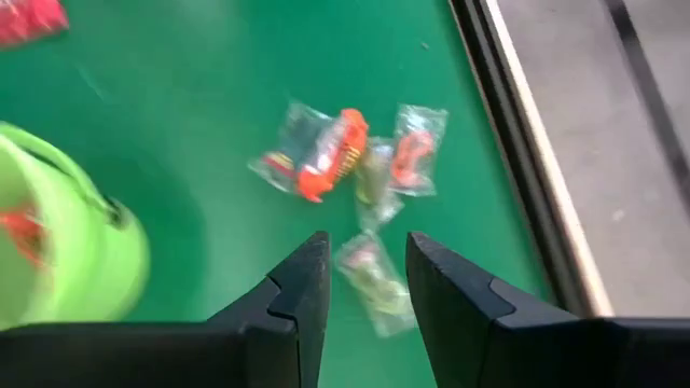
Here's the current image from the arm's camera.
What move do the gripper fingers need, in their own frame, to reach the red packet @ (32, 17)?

Left by 26.6 cm, up by 8.9 cm, forward by 22.2 cm.

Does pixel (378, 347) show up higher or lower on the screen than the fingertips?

Lower.

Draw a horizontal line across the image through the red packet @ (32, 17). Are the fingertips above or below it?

Below.

